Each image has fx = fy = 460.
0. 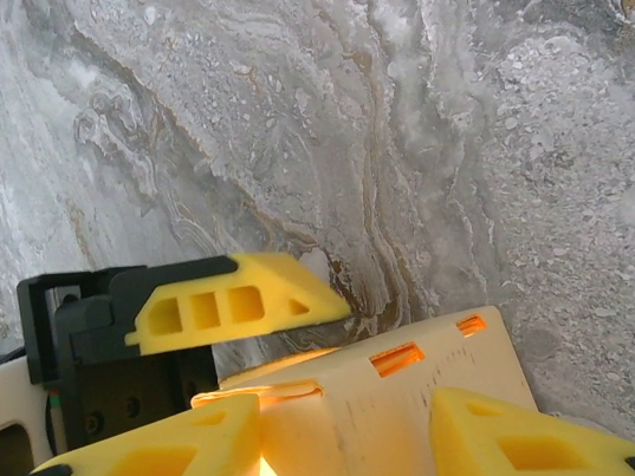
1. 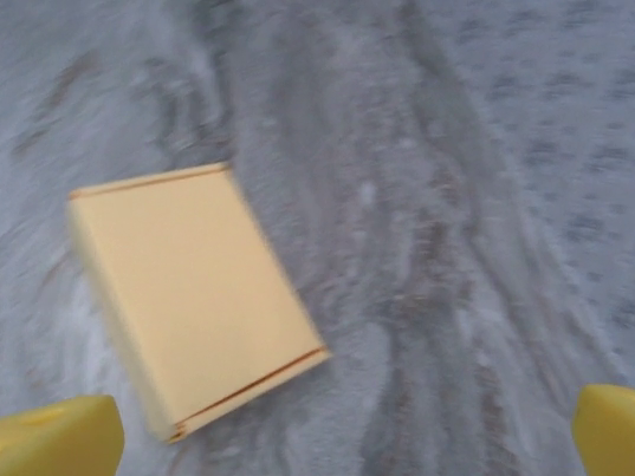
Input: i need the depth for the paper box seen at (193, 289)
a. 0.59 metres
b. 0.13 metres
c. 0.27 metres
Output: c. 0.27 metres
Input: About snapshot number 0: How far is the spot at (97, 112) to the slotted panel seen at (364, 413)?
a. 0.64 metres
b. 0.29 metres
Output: b. 0.29 metres
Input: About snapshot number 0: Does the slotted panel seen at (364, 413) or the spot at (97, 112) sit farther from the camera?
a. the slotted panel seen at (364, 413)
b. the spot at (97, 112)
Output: b. the spot at (97, 112)
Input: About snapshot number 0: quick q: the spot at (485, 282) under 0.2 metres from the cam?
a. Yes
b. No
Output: a. Yes
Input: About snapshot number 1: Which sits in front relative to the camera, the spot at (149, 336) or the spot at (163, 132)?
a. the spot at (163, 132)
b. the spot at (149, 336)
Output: b. the spot at (149, 336)
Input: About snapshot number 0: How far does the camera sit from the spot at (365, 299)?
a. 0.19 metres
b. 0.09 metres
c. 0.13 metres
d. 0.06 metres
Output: a. 0.19 metres
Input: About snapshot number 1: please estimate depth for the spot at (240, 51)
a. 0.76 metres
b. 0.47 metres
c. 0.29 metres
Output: b. 0.47 metres
